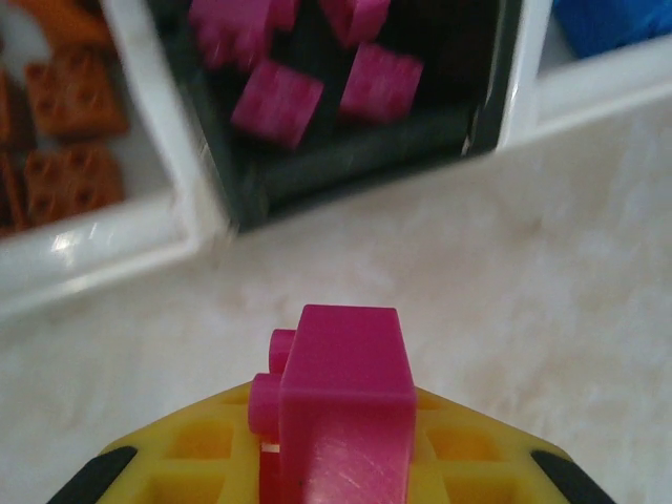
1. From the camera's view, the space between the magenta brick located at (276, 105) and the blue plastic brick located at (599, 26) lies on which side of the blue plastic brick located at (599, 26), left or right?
Left
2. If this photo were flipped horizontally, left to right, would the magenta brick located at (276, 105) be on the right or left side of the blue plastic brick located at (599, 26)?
Right
